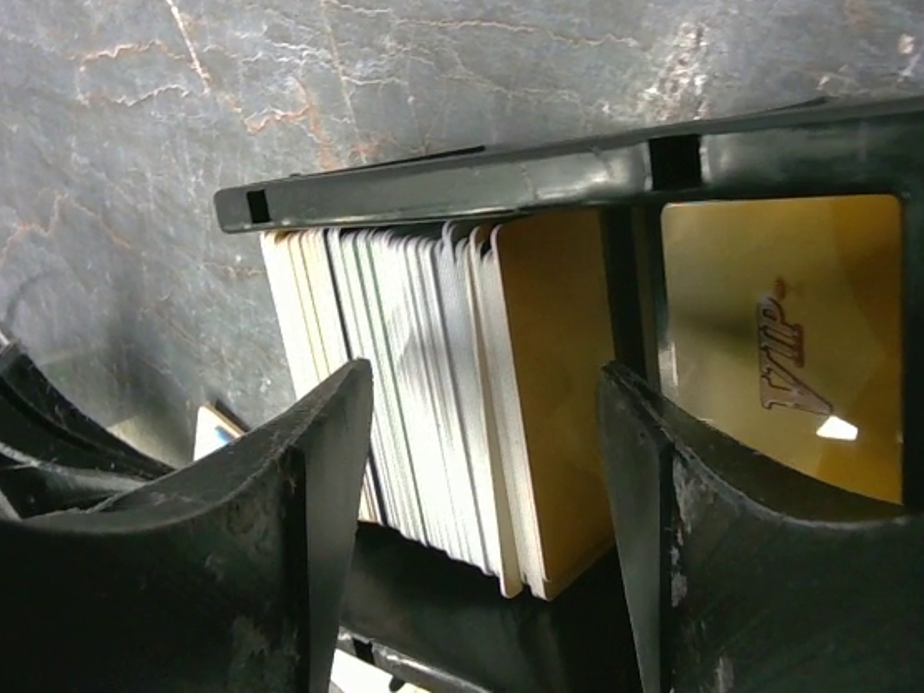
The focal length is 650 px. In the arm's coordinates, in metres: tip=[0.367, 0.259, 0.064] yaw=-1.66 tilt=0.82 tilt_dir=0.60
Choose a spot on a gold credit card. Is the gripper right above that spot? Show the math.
Gold credit card: pixel (783, 286)
Where the gripper would land: (481, 373)
Error right in the picture: about 0.055 m
Error up in the picture: about 0.020 m
Picture right, in the arm's axes = (cos(yaw), sin(yaw)) = (cos(-1.66), sin(-1.66)) = (-0.089, -0.996)
Picture up, in the arm's axes = (-sin(yaw), cos(yaw)) = (0.996, -0.089)
Move = error right * picture right + error up * picture up = 0.055 * (-0.089, -0.996) + 0.020 * (0.996, -0.089) = (0.015, -0.057) m
Target = tip + move = (0.367, 0.259) + (0.015, -0.057) = (0.382, 0.202) m
Length of the move = sqrt(0.015^2 + (-0.057)^2) = 0.059 m
Lined up (within 0.02 m)? 0.059 >= 0.02, so no
